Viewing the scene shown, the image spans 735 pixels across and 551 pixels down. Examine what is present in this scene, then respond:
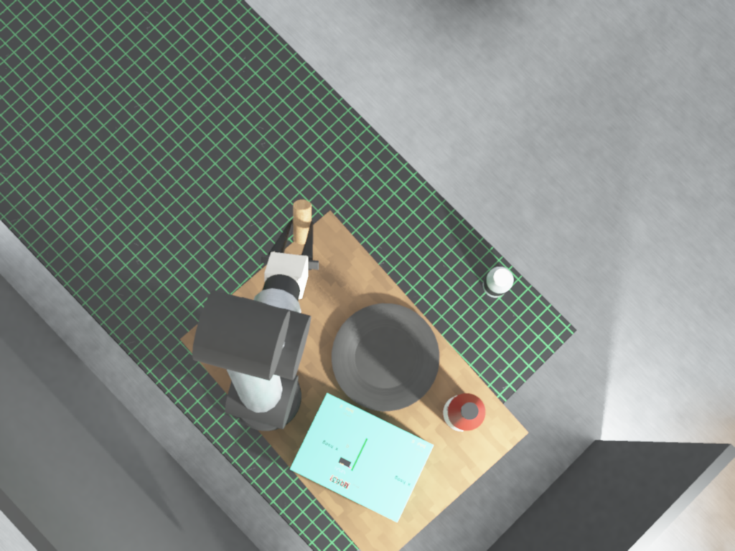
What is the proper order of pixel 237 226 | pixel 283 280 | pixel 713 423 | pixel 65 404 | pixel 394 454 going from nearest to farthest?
pixel 283 280 < pixel 394 454 < pixel 237 226 < pixel 65 404 < pixel 713 423

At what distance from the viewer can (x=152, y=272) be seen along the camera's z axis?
2.064 meters

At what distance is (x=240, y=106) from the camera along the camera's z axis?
211.3cm

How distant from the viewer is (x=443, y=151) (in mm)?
3035

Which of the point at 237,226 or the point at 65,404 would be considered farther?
the point at 65,404

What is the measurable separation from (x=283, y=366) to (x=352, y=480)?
476 millimetres

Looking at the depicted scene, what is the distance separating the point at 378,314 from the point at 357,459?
0.278 metres

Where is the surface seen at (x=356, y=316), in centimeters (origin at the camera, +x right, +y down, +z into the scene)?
(-2.1, 7.8, 203.6)

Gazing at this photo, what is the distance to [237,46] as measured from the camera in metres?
2.131

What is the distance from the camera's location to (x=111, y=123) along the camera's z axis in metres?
2.107

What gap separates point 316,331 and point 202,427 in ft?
0.920

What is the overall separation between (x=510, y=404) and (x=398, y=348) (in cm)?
97.7

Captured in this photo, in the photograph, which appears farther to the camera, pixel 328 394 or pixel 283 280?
pixel 328 394

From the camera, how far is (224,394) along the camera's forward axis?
79.94 inches

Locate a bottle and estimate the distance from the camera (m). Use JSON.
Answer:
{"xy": [464, 412], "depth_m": 1.837}

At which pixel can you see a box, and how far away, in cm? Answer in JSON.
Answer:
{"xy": [362, 457], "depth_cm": 195.0}

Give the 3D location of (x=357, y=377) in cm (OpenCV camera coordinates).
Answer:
(-2.0, 19.3, 202.8)

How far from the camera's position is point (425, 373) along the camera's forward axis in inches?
79.70

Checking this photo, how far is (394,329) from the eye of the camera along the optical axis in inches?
80.50
